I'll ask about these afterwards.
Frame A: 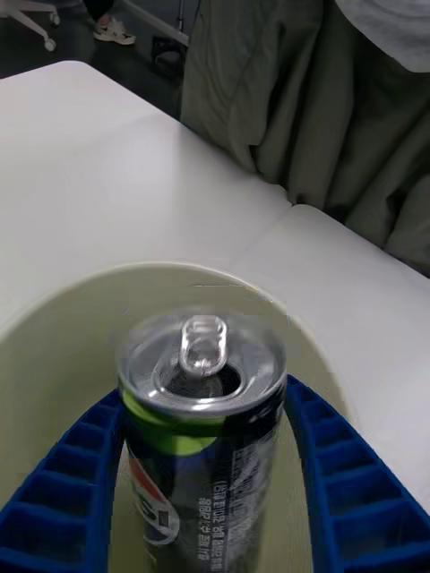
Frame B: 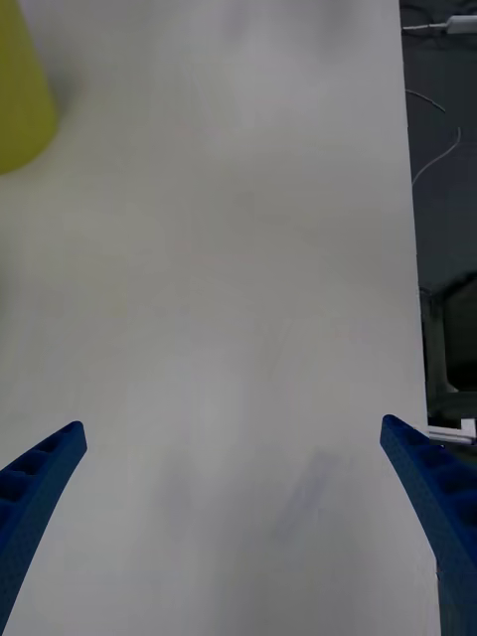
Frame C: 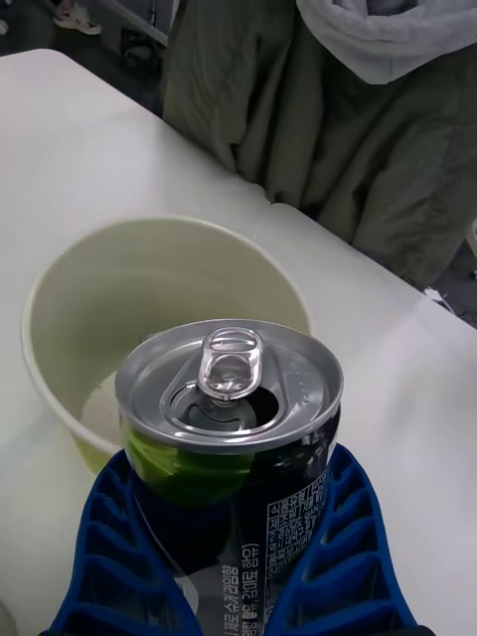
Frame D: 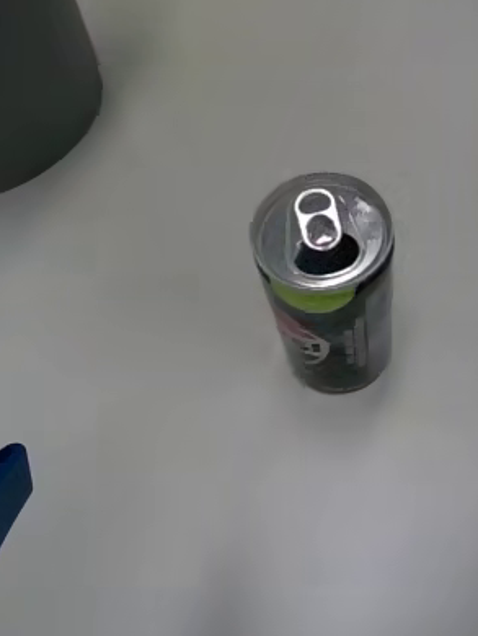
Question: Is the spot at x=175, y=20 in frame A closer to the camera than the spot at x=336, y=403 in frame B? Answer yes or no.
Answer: no

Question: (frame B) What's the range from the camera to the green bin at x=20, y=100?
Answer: approximately 15.7 inches

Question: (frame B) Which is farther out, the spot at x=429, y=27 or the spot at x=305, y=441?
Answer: the spot at x=429, y=27

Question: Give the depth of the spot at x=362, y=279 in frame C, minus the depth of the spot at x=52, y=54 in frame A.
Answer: -65.3 inches

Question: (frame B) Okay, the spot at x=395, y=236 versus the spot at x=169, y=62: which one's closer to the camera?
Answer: the spot at x=395, y=236

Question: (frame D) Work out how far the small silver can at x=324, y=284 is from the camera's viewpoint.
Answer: approximately 8.7 inches

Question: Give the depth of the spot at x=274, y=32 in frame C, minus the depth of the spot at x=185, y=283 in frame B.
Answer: 4.4 inches

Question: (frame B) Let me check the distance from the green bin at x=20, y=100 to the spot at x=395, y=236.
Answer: approximately 16.6 inches

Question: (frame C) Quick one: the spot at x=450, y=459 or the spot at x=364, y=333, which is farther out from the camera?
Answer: the spot at x=364, y=333

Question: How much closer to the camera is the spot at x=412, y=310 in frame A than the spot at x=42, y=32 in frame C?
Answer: 74.2 inches

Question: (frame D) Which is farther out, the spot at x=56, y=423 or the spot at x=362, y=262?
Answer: the spot at x=56, y=423

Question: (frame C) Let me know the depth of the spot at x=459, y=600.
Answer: approximately 17.6 inches

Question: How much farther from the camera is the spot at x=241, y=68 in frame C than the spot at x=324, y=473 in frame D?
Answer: 9.9 inches

